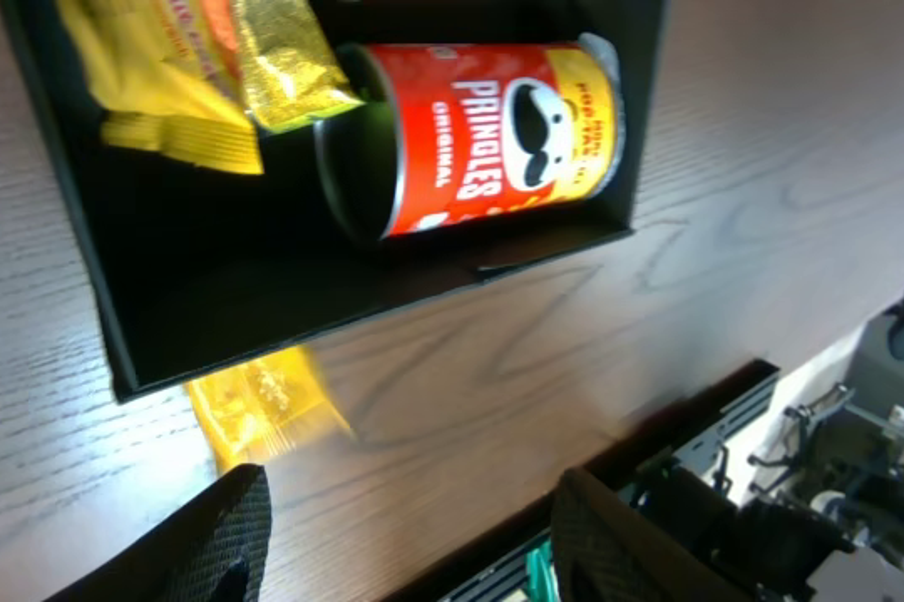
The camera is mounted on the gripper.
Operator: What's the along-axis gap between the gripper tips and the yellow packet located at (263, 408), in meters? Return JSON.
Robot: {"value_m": 0.143}
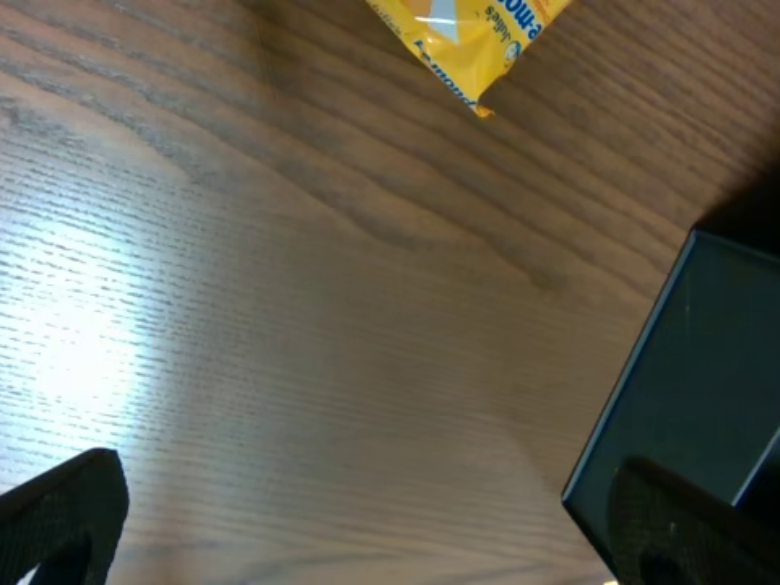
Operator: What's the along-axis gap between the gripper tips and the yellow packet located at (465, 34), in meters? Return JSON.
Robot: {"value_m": 0.125}
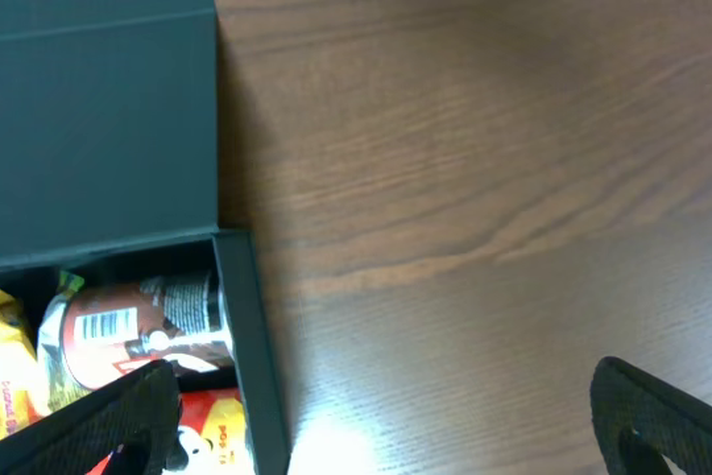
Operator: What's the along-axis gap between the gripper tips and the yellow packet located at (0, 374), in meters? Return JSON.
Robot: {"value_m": 0.131}
